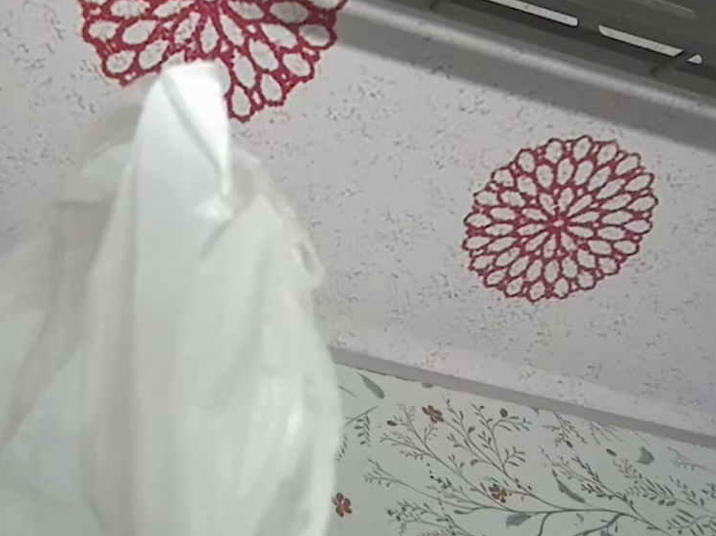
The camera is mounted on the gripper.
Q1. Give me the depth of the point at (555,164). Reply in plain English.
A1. It's about 60.8 centimeters away.

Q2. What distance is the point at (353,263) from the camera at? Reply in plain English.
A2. Estimated at 63.6 centimeters.

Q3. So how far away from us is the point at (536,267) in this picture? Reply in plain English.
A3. About 67.4 centimeters from the camera.

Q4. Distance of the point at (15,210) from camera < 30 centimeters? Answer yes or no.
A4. no

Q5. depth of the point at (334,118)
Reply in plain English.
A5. Maybe 54.5 centimeters.

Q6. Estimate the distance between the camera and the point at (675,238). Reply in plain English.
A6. The depth is 67.6 centimeters.

